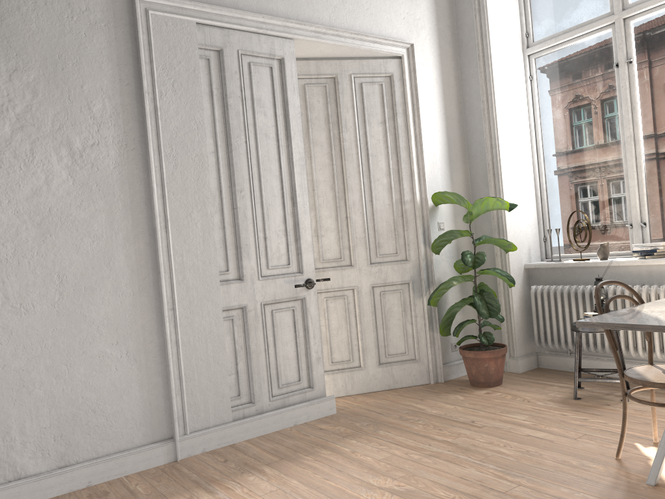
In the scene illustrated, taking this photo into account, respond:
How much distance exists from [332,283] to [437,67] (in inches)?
85.7

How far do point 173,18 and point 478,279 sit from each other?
338 cm

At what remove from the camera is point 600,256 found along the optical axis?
15.3 feet

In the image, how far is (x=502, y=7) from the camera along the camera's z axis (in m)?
5.17

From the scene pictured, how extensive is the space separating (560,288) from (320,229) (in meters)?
2.06

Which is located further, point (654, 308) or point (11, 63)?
point (11, 63)

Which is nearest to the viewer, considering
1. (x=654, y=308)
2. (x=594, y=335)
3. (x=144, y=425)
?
(x=654, y=308)

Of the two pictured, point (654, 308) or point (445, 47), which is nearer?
point (654, 308)

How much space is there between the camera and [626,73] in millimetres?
4574

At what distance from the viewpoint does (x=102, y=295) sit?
134 inches

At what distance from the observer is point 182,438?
3.63 metres

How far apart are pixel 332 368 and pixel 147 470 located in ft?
5.79

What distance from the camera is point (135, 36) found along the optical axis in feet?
11.8

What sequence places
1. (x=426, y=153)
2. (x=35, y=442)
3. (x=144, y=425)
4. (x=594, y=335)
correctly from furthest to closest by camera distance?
1. (x=426, y=153)
2. (x=594, y=335)
3. (x=144, y=425)
4. (x=35, y=442)

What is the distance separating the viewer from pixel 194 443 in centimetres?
367

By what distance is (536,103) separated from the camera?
527 cm

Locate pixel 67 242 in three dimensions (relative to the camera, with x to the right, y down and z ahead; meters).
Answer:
(-1.52, -0.07, 3.31)

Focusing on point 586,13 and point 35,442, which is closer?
point 35,442

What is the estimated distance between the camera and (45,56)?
3.29m

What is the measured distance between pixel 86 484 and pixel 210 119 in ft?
7.82

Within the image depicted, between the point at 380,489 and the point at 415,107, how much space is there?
10.6 feet

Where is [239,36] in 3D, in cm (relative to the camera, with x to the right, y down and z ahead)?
(-65, -153, 404)

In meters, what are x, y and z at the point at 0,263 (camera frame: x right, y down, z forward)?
(-1.79, 0.05, 3.11)
